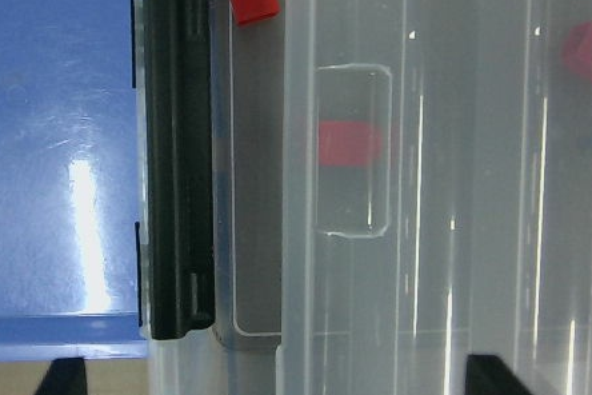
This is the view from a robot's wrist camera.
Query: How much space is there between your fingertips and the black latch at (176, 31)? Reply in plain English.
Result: The black latch at (176, 31) sits 18.2 centimetres from the gripper's fingertips.
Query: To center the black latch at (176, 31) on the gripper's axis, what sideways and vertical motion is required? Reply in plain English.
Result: To center the black latch at (176, 31) on the tool axis, the gripper moves 3.9 centimetres to the left and 9.5 centimetres up.
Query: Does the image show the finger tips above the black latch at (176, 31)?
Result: No.
